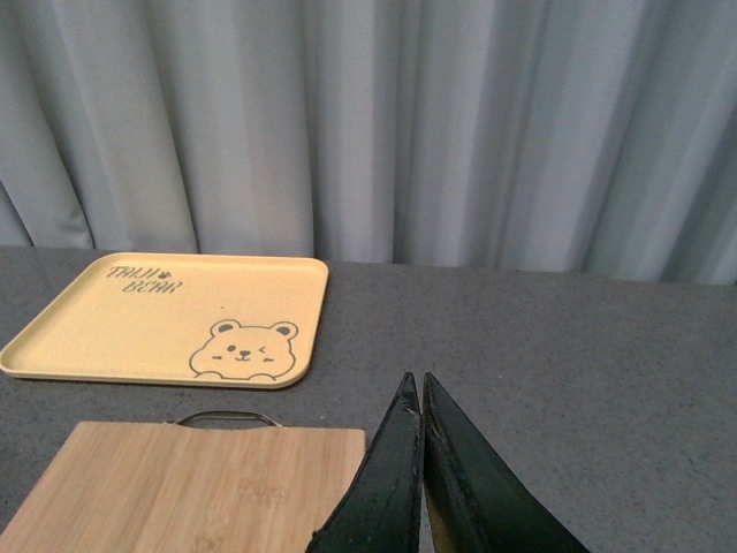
What's the z-distance of point (502,533) from the camera, in mm? Reply in plain English. The depth is 59 mm.
How far does point (85,265) lie from the point of view of this shot, in mm? Reply in plain English. It's about 611 mm away.
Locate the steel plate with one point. I don't see the steel plate anywhere in the frame.
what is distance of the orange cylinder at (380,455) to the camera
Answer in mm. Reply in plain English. I can't find the orange cylinder in this picture.
